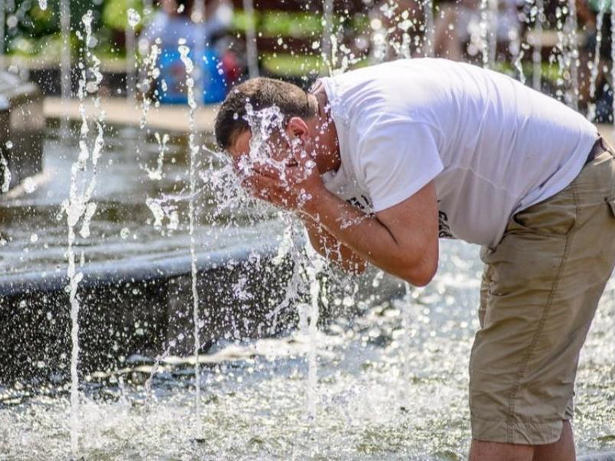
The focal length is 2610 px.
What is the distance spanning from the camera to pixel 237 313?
34.0 ft

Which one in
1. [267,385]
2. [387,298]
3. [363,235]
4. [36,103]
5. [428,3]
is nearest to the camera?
[363,235]

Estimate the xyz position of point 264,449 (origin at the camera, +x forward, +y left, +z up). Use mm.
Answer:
(7770, 129, -654)

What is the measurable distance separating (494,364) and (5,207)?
7.22 m

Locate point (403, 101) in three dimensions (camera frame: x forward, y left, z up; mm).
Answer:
(5839, -216, 288)

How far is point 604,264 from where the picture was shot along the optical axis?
643 centimetres

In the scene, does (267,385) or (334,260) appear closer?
(334,260)

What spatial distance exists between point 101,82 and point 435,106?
22.8 m

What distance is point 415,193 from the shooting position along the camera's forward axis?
571cm

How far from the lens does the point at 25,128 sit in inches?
579

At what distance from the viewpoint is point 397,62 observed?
6.32 metres

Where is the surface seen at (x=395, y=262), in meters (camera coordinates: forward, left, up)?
(5.90, -0.20, -0.07)

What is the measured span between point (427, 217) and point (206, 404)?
10.4 ft

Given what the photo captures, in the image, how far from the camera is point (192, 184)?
1474 cm

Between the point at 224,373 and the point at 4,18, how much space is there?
21.5m

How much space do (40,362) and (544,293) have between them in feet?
11.3

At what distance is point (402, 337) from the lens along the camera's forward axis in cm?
1108

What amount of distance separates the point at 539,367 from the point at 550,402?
4.2 inches

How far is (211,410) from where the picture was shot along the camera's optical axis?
869 centimetres

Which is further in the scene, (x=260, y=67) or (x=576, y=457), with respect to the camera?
(x=260, y=67)

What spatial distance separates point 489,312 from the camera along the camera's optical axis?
21.3 ft

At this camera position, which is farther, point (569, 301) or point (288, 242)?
point (288, 242)

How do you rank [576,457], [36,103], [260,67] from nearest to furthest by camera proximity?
[576,457] → [36,103] → [260,67]
